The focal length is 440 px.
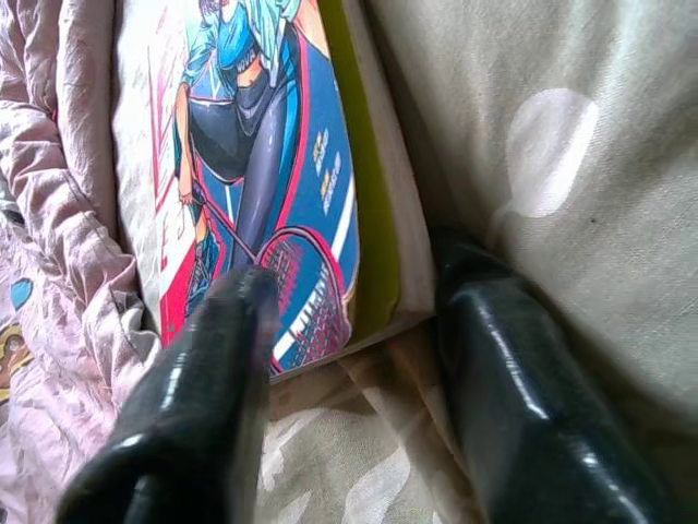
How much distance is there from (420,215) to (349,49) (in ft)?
0.132

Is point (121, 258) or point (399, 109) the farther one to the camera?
point (121, 258)

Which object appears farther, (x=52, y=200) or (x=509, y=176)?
(x=52, y=200)

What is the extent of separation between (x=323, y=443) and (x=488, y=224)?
0.209 feet

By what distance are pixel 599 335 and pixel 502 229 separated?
2.4cm

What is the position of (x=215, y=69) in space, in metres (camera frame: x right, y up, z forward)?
(-0.051, 0.074, 0.167)

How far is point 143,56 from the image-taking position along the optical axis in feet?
0.846

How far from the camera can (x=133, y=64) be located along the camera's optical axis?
0.270 m

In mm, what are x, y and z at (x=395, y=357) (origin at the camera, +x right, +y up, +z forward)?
(10, -20, 88)

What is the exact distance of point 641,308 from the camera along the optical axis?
0.060m

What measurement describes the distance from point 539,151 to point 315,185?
4.9 cm

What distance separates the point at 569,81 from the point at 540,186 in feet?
0.053

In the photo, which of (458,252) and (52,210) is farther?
(52,210)

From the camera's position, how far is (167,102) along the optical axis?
0.207 m

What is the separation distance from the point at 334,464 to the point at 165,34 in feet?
0.783

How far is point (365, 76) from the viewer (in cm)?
9.4

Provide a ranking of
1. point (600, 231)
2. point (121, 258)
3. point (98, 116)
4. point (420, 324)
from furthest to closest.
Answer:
point (98, 116) > point (121, 258) > point (420, 324) > point (600, 231)

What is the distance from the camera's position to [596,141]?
0.062 metres

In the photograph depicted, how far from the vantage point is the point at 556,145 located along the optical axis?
0.222 ft

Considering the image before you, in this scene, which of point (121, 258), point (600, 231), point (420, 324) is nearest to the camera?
point (600, 231)

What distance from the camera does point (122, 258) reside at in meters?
0.243

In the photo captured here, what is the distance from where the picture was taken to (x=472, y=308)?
79 mm

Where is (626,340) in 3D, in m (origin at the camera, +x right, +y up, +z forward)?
(0.041, -0.012, 0.063)
